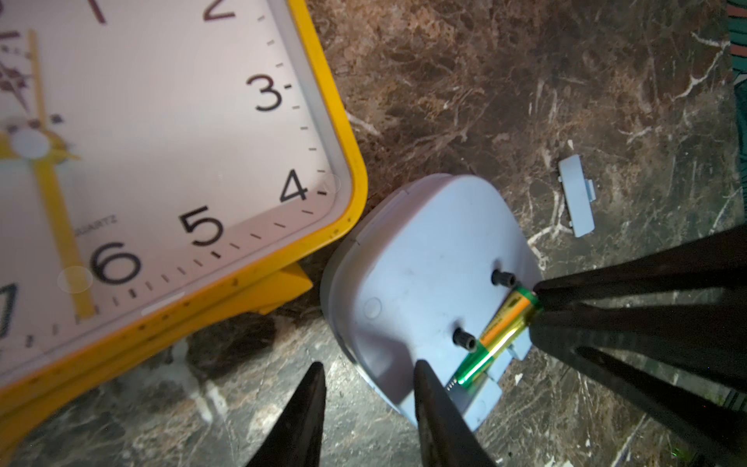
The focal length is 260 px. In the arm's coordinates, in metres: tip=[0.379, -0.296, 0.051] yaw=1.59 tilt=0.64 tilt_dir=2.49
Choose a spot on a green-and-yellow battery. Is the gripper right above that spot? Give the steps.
Green-and-yellow battery: pixel (519, 307)
Going straight down, the gripper lands at: (367, 374)
Gap right in the image ≈ 0.069 m
Gap up in the image ≈ 0.017 m
Image right, in the arm's axes = (cos(yaw), sin(yaw)) = (cos(1.59), sin(1.59)) = (-0.019, 1.000)
Image up, in the arm's axes = (-sin(yaw), cos(yaw)) = (-1.000, -0.019)
Move = gap right × image right + gap up × image up = 0.069 × (-0.019, 1.000) + 0.017 × (-1.000, -0.019) = (-0.018, 0.069) m
Goal = tip + move = (0.379, -0.296) + (-0.018, 0.069) = (0.361, -0.227) m
Length of the move = √((-0.018)² + 0.069²) = 0.071 m
Lined up (within 0.02 m)? 0.071 ≥ 0.02, so no
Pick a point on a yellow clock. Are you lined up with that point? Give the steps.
Yellow clock: pixel (183, 171)
Going straight down, the gripper lands at: (367, 374)
Gap right in the image ≈ -0.057 m
Gap up in the image ≈ 0.065 m
Image right, in the arm's axes = (cos(yaw), sin(yaw)) = (cos(1.59), sin(1.59)) = (-0.019, 1.000)
Image up, in the arm's axes = (-sin(yaw), cos(yaw)) = (-1.000, -0.019)
Move = gap right × image right + gap up × image up = -0.057 × (-0.019, 1.000) + 0.065 × (-1.000, -0.019) = (-0.064, -0.058) m
Goal = tip + move = (0.379, -0.296) + (-0.064, -0.058) = (0.315, -0.354) m
Length of the move = √((-0.064)² + (-0.058)²) = 0.086 m
Lined up (within 0.02 m)? 0.086 ≥ 0.02, so no
